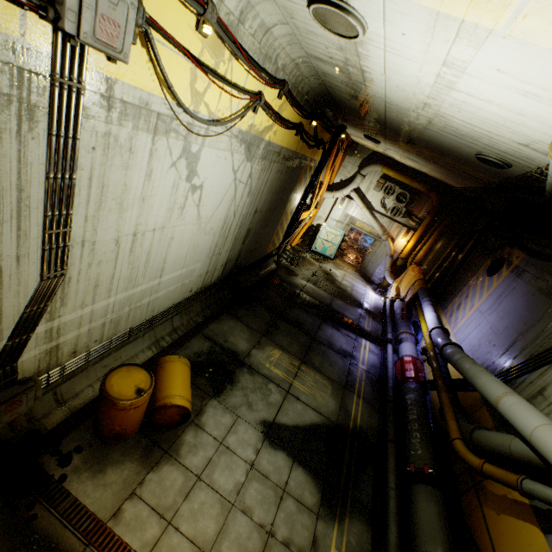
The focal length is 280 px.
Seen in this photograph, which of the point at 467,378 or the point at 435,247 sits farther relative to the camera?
the point at 435,247

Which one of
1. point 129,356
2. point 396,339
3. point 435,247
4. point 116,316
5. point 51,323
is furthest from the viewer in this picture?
point 435,247

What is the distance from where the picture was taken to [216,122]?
493 cm

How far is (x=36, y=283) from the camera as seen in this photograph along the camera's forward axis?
3504 millimetres

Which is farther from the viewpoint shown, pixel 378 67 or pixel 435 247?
pixel 435 247

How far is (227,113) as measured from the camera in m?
5.06

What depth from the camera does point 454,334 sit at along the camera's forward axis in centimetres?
1051

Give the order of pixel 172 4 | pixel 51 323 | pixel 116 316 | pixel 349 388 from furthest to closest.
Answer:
pixel 349 388 → pixel 116 316 → pixel 51 323 → pixel 172 4

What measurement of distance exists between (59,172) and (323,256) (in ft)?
55.0

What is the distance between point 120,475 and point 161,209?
448 centimetres

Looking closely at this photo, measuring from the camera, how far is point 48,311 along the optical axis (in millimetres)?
3887

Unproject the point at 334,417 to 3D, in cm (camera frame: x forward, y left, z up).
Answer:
(737, -155, -379)

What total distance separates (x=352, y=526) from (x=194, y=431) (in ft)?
11.6

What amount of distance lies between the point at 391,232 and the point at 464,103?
13.9 metres

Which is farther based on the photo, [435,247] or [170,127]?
[435,247]

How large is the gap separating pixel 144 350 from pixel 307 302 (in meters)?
7.34

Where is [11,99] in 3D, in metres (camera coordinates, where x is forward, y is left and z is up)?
(2.41, 2.31, 1.54)

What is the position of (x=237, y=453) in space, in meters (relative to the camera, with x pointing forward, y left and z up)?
(5.58, 0.78, -3.58)

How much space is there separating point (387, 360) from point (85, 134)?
1087cm

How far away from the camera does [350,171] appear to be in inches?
697

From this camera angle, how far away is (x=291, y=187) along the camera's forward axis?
1084 centimetres

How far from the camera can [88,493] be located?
4180 millimetres

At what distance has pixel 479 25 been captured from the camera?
258 centimetres
